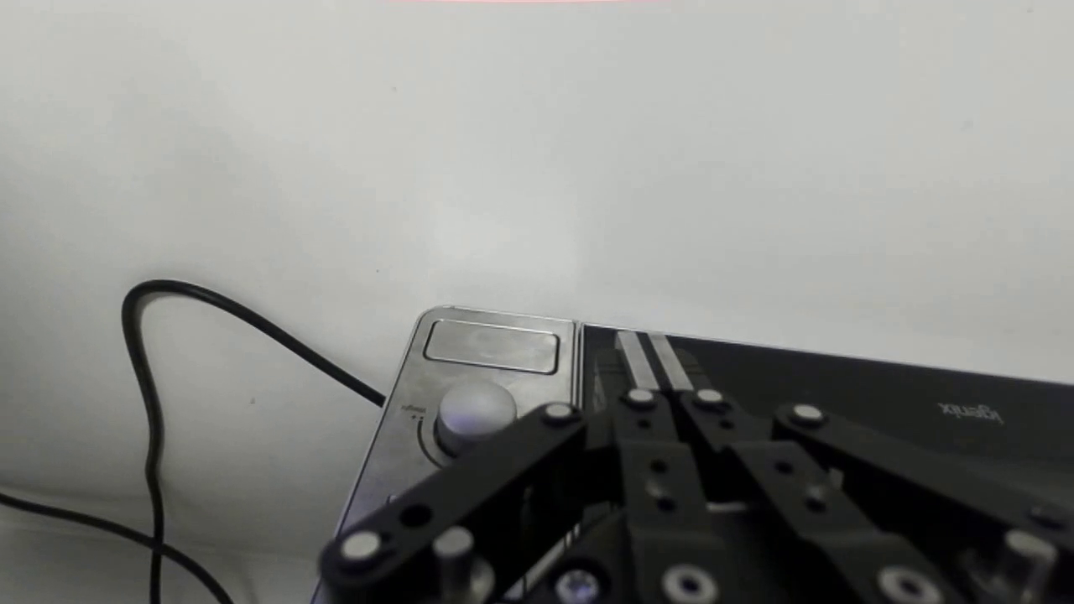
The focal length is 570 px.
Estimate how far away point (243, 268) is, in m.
0.302
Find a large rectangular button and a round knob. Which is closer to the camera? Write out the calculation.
Large rectangular button: pixel (464, 342), depth: about 26.5 cm
Round knob: pixel (475, 413), depth: about 21.8 cm
Compare the depths: 21.8 < 26.5
Closer: round knob
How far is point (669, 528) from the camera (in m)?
0.081
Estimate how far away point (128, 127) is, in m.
0.258
